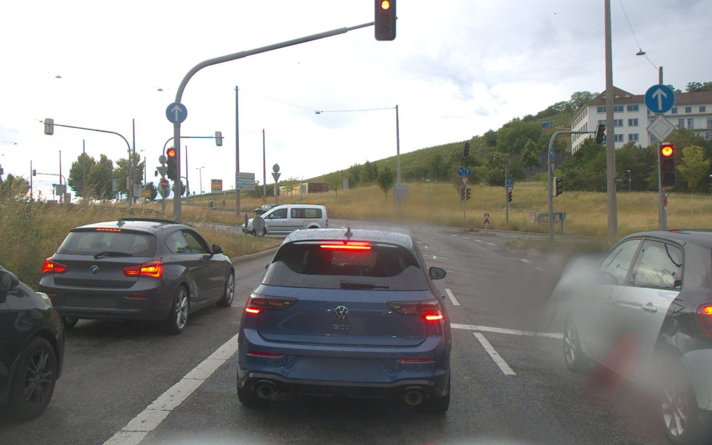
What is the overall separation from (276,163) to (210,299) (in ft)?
125

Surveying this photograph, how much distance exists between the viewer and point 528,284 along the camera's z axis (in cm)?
1680

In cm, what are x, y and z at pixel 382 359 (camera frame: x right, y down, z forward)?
(19, 96, 466)

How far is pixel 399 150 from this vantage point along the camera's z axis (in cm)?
6796

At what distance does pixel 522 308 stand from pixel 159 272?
7.12 meters

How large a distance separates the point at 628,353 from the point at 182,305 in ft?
18.3

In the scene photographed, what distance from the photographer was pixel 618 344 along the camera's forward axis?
582 centimetres

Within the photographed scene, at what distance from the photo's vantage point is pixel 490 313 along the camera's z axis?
37.3 ft

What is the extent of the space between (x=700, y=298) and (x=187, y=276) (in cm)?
597

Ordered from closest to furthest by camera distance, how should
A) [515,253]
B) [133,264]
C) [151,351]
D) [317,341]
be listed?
[317,341] < [151,351] < [133,264] < [515,253]

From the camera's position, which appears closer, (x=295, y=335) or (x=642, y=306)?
(x=295, y=335)

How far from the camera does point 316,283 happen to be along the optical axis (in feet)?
15.6

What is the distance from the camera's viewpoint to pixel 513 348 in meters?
8.01

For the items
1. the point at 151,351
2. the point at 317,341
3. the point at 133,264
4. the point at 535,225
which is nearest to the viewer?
the point at 317,341

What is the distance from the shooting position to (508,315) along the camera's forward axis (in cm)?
1118

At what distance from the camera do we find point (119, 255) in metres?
7.87

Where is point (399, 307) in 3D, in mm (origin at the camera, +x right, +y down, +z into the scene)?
(323, 597, 4670)

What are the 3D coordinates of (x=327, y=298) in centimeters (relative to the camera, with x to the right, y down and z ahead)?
(-21, 53, 467)

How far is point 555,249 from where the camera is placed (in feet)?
83.9

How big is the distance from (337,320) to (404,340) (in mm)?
514

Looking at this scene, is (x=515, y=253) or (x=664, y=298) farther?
(x=515, y=253)

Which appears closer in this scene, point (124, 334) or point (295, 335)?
point (295, 335)

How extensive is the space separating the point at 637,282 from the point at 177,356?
15.7 ft
